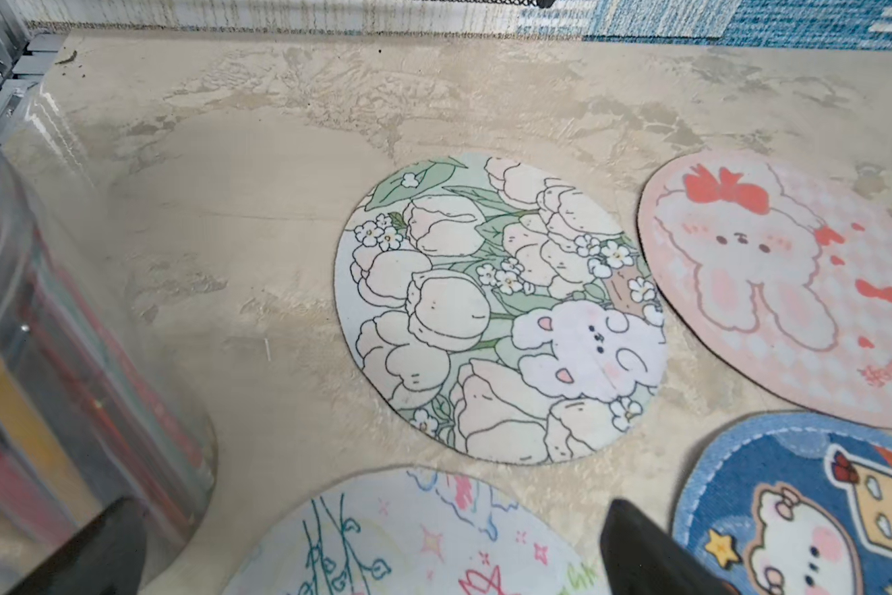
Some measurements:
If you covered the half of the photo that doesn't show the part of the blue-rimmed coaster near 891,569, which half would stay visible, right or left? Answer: Right.
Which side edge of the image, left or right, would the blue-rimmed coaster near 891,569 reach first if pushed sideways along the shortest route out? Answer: Right.
